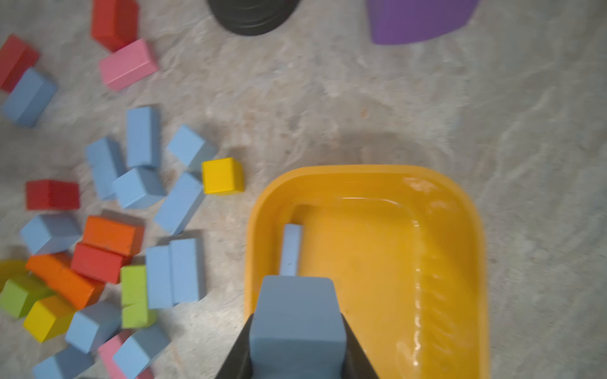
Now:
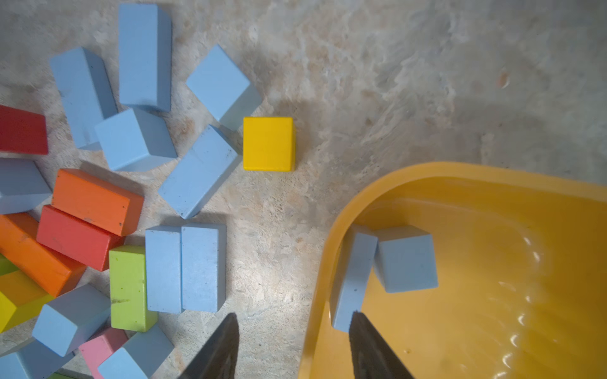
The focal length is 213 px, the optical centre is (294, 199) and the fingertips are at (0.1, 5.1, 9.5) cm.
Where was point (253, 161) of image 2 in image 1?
[211, 187]
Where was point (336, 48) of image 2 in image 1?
[260, 112]
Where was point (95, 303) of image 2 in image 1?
[110, 312]
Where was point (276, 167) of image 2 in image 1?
[226, 188]
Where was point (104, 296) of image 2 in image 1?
[117, 307]
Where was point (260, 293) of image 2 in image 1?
[230, 285]
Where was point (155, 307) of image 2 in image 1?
[154, 305]
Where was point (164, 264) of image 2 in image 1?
[159, 271]
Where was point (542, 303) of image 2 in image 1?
[425, 254]
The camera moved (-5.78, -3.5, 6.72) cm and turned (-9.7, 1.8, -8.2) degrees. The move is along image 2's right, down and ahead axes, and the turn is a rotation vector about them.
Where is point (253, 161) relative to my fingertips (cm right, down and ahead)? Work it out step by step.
Match in image 1: (211, 187)
Lens distortion: small
With the camera's turn undone = (211, 187) rotated by (9.7, -1.8, 8.2) degrees = (206, 137)
Disparity in x = 206 - 253 = -47 px
Pixels from centre = 206 - 294 = -88 px
Depth = (focal length * move right - pixels from centre * move ahead) / disparity = (213 * (-5.78) - (-88) * 6.72) / (-47) = (-1231.14 - (-591.36)) / (-47) = -639.78 / (-47) = 13.6 cm
Right of the camera ≈ -2.7 cm
Down from the camera ≈ -2.2 cm
Offset = (right, down, depth) - fingertips = (-2.7, -2.2, 13.6) - (0.1, 5.1, 9.5) = (-2.8, -7.3, 4.1) cm
Between the fingers? no
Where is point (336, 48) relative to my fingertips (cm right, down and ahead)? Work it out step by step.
Match in image 1: (260, 112)
Lens distortion: small
With the camera's turn undone = (260, 112) rotated by (9.7, -1.8, 8.2) degrees = (266, 61)
Disparity in x = 266 - 336 = -70 px
Pixels from centre = 266 - 294 = -28 px
Depth = (focal length * move right - pixels from centre * move ahead) / disparity = (213 * (-5.78) - (-28) * 6.72) / (-70) = (-1231.14 - (-188.16)) / (-70) = -1042.98 / (-70) = 14.9 cm
Right of the camera ≈ 2.9 cm
Down from the camera ≈ -9.9 cm
Offset = (right, down, depth) - fingertips = (2.9, -9.9, 14.9) - (0.1, 5.1, 9.5) = (2.8, -15.0, 5.4) cm
Between the fingers? no
